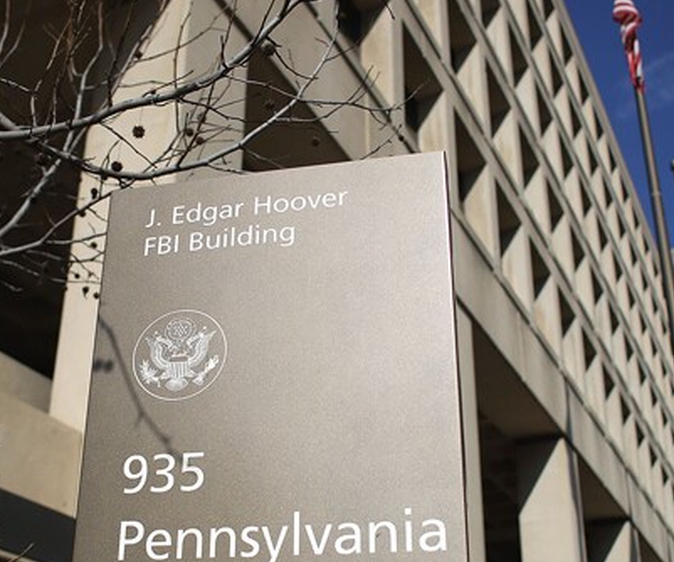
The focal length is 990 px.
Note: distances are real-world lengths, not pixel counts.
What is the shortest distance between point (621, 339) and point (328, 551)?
92.9 feet

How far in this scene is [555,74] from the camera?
2864 cm

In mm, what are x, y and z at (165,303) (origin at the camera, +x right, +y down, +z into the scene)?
(-657, 87, 3780)

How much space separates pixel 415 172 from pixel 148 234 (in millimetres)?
1092

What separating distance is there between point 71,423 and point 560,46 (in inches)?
969

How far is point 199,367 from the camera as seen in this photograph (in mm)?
3577

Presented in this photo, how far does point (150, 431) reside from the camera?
3.50 m

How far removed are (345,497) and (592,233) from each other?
89.4 ft

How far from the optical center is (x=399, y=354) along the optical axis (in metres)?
3.46

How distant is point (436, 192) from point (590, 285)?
2425 centimetres

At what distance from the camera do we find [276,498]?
10.7ft

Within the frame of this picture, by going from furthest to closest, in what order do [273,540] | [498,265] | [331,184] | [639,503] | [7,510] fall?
1. [639,503]
2. [498,265]
3. [7,510]
4. [331,184]
5. [273,540]

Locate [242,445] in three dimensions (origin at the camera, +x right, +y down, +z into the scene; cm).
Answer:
(-32, 56, 338)

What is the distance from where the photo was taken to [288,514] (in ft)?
10.6

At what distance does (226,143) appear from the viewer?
972 cm

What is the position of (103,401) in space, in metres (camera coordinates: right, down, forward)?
(-0.86, 0.44, 3.62)

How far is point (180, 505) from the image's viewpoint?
3341 millimetres

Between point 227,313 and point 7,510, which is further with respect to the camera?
point 7,510

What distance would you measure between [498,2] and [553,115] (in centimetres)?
429

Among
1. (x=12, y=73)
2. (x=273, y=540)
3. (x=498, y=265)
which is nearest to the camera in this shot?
(x=273, y=540)

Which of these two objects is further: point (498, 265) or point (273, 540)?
point (498, 265)

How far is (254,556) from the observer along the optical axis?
3.22m
